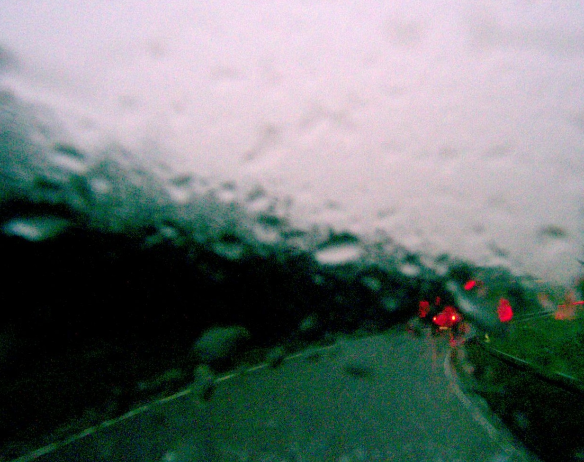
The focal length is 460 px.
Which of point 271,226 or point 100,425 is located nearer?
point 100,425

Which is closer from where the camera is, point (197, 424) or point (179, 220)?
point (197, 424)

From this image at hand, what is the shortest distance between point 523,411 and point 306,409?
3.15 metres

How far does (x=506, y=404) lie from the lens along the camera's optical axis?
6.54m

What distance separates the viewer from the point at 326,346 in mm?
18733

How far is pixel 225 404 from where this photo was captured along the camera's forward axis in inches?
276

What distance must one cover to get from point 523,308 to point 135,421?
9164 millimetres

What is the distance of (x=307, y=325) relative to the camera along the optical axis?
33000mm

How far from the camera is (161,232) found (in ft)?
71.2

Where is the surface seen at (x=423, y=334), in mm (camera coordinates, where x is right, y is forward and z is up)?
(8004, 26734, -6109)

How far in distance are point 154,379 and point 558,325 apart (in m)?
38.9

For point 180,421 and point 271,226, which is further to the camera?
point 271,226

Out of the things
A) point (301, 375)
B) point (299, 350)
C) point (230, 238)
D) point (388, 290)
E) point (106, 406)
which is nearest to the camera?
point (106, 406)

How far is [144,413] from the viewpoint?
20.8 ft

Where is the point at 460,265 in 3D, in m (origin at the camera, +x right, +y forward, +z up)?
(4.67, 12.35, -0.91)

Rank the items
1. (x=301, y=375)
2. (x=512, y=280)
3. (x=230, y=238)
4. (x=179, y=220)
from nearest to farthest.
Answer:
(x=301, y=375) → (x=512, y=280) → (x=179, y=220) → (x=230, y=238)

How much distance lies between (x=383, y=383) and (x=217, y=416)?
4188 millimetres

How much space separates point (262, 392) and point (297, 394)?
632mm

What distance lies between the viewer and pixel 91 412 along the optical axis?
21.4 ft

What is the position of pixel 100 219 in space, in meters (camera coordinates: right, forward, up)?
(-7.97, 20.65, 0.34)

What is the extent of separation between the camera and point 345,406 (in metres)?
6.94

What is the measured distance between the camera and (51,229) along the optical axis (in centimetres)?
2016

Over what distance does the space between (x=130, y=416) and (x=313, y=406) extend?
2616 mm
